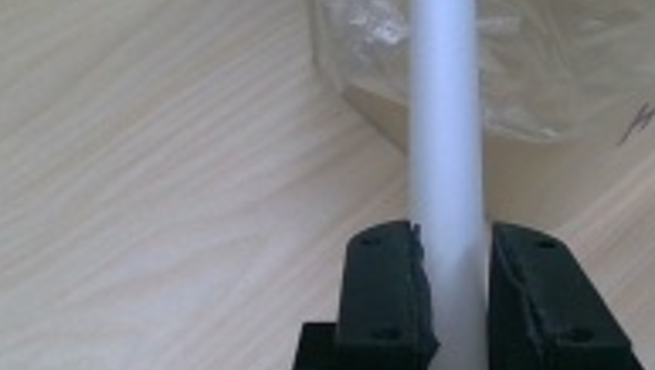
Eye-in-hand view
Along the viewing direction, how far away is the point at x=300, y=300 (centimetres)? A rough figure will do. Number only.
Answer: 27
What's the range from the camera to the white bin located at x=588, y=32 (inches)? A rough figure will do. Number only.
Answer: 7
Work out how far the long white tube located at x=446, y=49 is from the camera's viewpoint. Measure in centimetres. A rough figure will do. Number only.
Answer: 12
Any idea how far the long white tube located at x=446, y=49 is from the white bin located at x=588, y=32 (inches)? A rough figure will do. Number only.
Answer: 3
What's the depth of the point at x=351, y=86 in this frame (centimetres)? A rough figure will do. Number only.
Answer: 22
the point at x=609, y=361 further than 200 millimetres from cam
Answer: No
